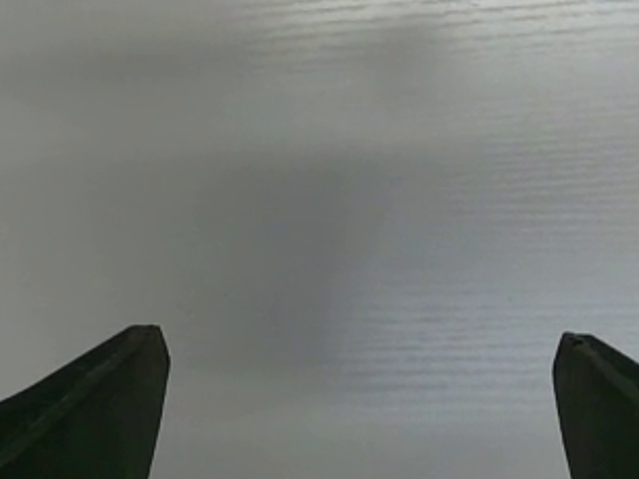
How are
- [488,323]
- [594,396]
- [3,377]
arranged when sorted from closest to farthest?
[594,396]
[488,323]
[3,377]

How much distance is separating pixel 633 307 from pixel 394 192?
3.96 inches

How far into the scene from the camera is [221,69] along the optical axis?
0.972 feet

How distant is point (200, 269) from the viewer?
1.035 ft

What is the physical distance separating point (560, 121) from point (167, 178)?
0.145 m

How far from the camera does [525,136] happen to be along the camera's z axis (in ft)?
0.956

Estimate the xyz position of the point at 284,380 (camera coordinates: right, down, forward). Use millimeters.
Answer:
(-13, 55, 323)

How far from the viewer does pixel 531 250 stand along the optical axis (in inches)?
11.87

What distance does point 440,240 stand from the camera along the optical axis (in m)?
0.304

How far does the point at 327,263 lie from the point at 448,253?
0.045 metres

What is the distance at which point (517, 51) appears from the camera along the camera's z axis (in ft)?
0.933

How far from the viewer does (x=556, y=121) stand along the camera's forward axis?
0.948ft

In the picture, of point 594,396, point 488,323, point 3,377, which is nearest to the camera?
point 594,396

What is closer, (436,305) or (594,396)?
(594,396)

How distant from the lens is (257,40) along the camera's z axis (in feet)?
0.959

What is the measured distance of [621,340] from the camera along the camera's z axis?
0.306m

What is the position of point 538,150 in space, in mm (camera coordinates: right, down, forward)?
(79, -32, 292)

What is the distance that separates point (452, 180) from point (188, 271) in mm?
106

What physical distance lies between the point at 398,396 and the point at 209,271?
8.8cm

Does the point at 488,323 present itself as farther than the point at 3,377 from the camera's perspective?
No

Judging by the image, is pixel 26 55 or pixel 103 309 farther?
pixel 103 309

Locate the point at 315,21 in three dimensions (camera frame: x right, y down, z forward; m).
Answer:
(-0.001, -0.077, 0.289)
